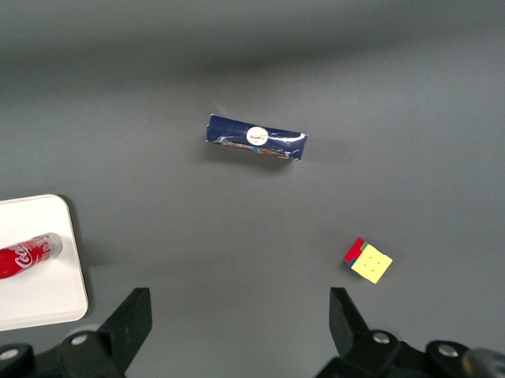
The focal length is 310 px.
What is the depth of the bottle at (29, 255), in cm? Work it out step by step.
Real size: about 4.9 cm
Edges: (24, 241), (33, 266)
Size in pixels = sqrt((33 - 24)^2 + (266 - 241)^2) = 27 px
Distance = focal length * real size / size in pixels = 310 * 4.9 / 27 = 56.3 cm
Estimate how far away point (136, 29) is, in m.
0.581
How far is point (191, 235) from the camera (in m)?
0.619
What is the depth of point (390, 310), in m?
0.633
